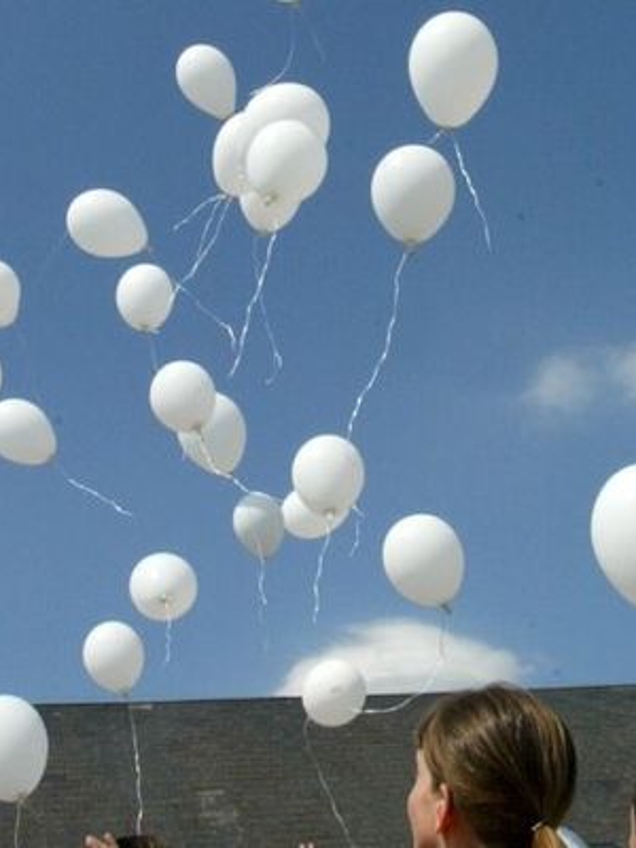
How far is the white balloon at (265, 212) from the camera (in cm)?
709.8
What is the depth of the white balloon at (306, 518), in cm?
812.5
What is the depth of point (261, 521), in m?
8.156
